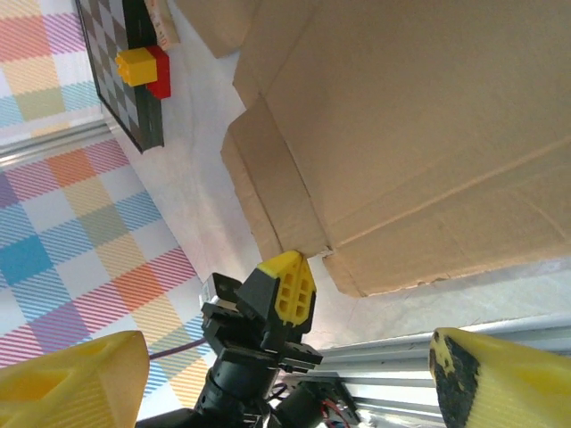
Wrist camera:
how far away is pixel (128, 193) from the camera in this shot
90.2 centimetres
200 centimetres: is pixel (181, 301) farther than that from the camera? (yes/no)
No
i need the depth for pixel (115, 89)
57.7 centimetres
Where along the depth axis is pixel (243, 170), counting from the camera?
36.3 centimetres
Tell me how far into the scene pixel (537, 334) sits, measured from the camera.
23.1 centimetres
At what distance from the camera does pixel (81, 170) appear?
88.0 centimetres
What depth would a depth sensor at the camera report for pixel (177, 356)?
79.8 centimetres
So how far is pixel (537, 334) from pixel (128, 193)?
88.8 centimetres
